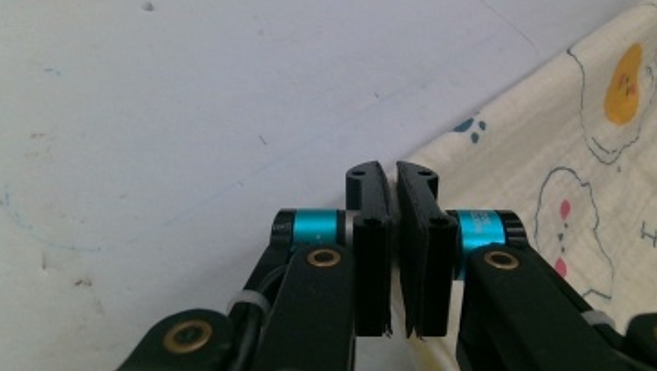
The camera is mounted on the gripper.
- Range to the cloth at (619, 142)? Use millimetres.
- I'd say 210 mm.
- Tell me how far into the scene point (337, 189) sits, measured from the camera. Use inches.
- About 6.7 in.
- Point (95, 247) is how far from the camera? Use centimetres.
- 14.3 cm.
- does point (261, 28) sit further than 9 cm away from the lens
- yes
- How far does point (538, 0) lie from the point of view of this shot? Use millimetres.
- 280 mm from the camera.
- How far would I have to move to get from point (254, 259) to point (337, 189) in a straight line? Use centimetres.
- About 4.6 cm apart.
